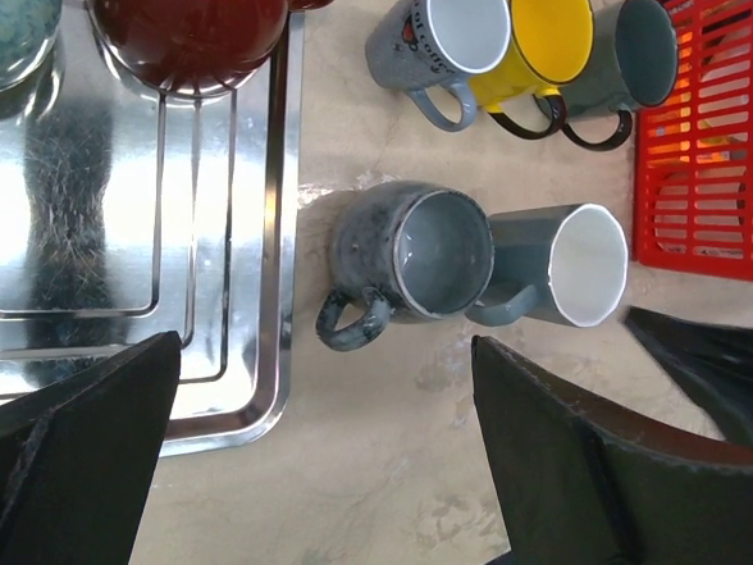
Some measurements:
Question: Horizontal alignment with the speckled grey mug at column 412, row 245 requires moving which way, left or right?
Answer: right

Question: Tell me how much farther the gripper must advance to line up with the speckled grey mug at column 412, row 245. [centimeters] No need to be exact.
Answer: 18 centimeters

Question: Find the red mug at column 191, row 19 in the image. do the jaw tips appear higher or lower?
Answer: lower

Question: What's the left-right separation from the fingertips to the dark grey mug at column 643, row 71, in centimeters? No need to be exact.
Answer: right: 27 centimeters

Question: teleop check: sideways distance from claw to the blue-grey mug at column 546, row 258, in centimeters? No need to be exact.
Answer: right: 13 centimeters

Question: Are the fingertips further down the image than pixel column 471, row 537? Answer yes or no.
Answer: no

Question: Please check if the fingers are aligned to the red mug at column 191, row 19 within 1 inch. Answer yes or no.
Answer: no

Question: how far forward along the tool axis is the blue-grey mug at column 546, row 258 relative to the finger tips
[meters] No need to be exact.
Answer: 0.13 meters

